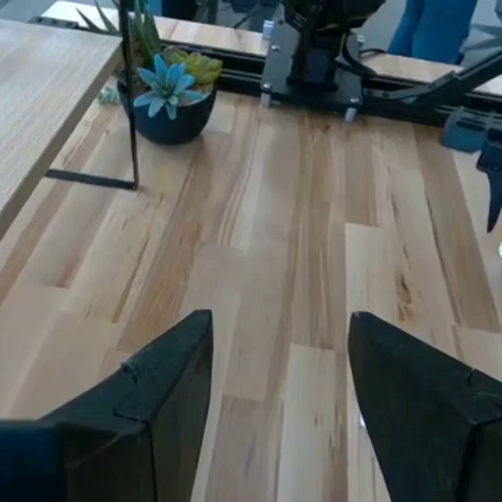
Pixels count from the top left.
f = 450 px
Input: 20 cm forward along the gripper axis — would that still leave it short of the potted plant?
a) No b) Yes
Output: b)
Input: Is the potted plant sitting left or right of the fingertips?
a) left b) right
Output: a)
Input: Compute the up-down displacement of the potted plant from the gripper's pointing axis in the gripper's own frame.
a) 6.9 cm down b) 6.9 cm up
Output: b)
